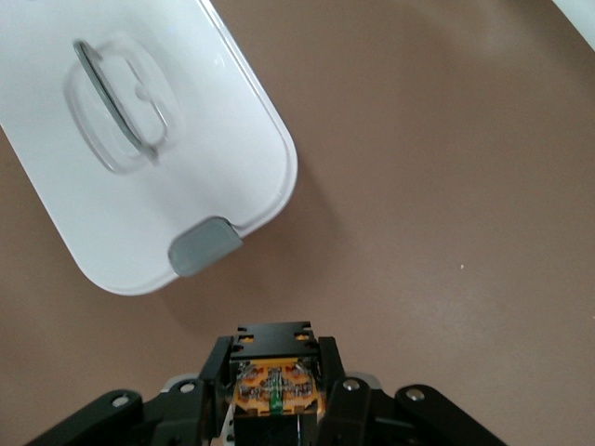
Prompt: Is point (410,275) at a shallower depth than point (187,106)?
Response: no

Prompt: I need to know which of point (558,329) and point (157,177) is farther from the camera.
Response: The farther one is point (558,329).

Prompt: what depth is point (373,73) at
Response: 18.4 in or so.

Prompt: Compute the depth of point (552,45) in camera coordinates.
Response: 17.6 in, roughly.

Prompt: What distance is point (145,141) from the camera at?
Response: Around 13.2 in.

